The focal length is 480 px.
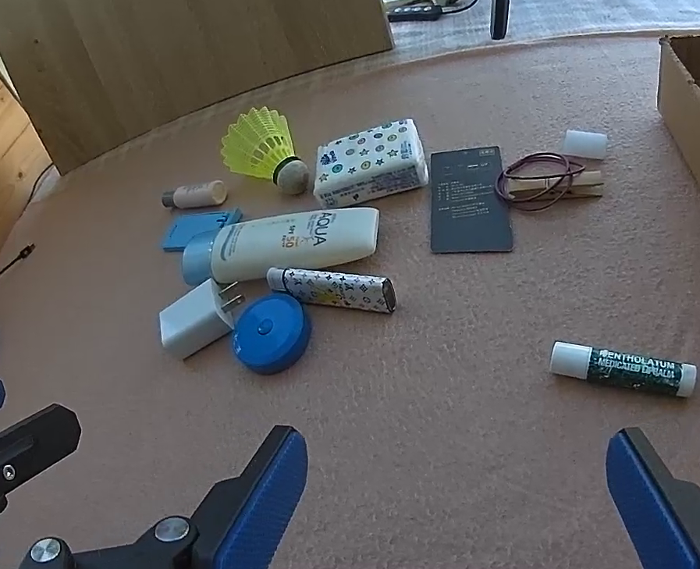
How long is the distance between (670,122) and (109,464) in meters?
0.452

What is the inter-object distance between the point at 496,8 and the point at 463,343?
35.9 centimetres

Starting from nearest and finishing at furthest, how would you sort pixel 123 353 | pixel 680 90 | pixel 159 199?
pixel 680 90 → pixel 123 353 → pixel 159 199

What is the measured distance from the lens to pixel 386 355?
10.12 inches

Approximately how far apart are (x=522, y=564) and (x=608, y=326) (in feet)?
0.409

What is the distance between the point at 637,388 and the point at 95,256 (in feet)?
1.590

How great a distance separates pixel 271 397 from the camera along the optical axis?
0.887 ft

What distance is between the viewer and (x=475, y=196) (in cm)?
30.0

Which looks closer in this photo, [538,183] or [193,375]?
[538,183]

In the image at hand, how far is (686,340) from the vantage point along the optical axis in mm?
194

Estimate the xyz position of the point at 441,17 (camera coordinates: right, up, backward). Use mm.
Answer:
(92, 314, -496)

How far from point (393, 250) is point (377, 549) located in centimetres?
17.5

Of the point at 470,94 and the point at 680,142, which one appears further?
the point at 470,94

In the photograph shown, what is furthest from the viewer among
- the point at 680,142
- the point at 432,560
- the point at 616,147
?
the point at 616,147

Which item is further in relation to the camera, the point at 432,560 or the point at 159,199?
the point at 159,199

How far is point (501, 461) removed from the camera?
200mm

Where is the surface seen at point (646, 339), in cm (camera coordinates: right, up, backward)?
(14.4, -2.7, -20.3)

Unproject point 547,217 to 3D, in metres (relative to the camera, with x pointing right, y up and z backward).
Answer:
(0.117, 0.041, -0.269)

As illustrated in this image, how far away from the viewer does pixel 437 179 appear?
32.0cm

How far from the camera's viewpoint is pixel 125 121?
1.915 ft

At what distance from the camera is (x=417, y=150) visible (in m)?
0.313

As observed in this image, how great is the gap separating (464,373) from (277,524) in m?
0.159

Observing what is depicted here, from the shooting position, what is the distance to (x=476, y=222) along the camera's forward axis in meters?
0.286
